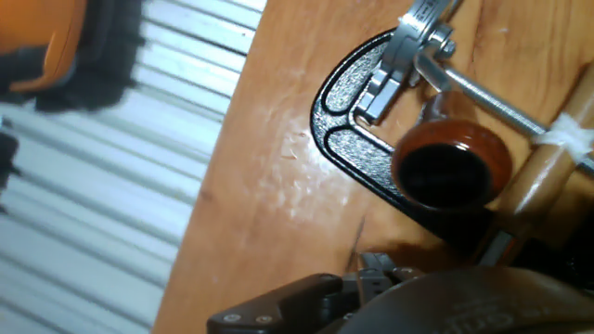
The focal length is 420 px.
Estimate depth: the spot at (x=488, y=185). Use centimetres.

Somewhere near 16.3 cm.

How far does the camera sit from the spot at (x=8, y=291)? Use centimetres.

Approximately 46.7 cm.

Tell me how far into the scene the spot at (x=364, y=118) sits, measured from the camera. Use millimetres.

Maybe 399 mm.

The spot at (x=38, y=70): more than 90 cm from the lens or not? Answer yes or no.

no

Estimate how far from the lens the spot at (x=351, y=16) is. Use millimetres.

The depth is 417 mm.

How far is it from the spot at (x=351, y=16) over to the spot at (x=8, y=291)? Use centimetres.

~47.6 cm

